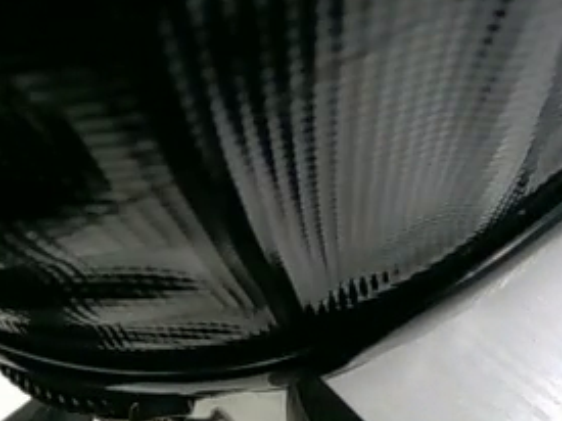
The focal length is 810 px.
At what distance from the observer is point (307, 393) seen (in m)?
0.131

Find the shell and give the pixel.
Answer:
(172, 97)

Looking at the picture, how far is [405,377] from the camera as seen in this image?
21.6cm

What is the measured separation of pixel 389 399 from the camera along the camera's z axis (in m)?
0.214

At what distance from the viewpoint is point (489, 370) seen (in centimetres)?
21.3

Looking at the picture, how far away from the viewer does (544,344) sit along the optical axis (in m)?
0.213

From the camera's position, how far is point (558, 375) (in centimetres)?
21.0
